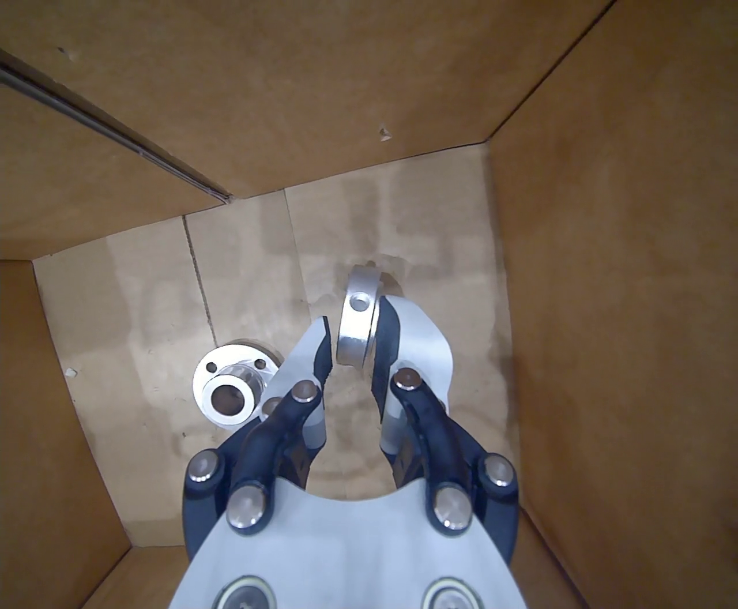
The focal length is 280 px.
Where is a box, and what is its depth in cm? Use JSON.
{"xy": [606, 288], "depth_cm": 9.4}
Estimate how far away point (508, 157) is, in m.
0.14
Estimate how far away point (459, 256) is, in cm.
16.2
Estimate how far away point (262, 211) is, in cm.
16.1
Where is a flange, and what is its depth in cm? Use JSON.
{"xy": [231, 393], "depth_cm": 16.2}
